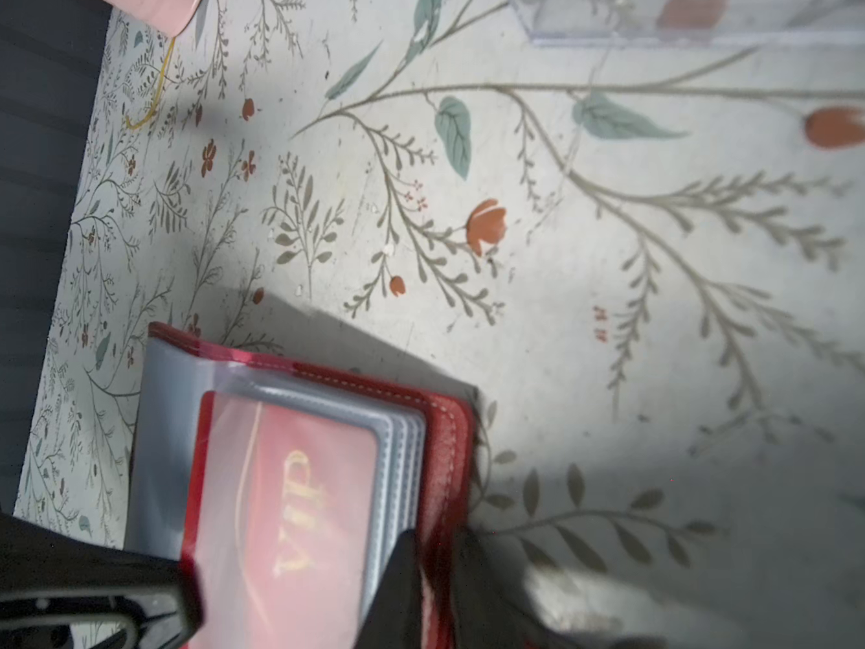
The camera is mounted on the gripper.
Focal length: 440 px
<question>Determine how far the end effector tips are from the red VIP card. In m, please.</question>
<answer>0.041</answer>
